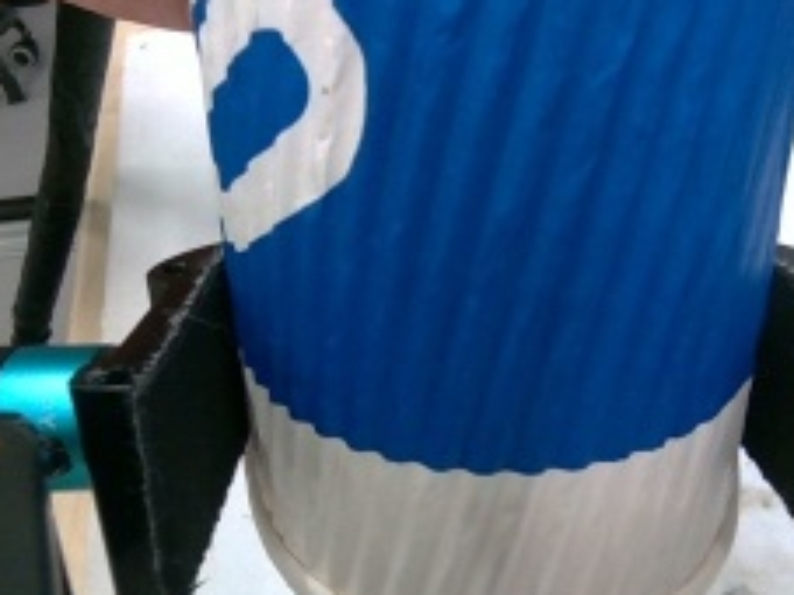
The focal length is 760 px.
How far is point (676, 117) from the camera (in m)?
0.07
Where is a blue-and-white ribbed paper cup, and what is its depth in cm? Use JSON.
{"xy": [505, 82], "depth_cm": 6.5}
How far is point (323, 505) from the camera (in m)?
0.09
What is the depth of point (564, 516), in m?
0.08
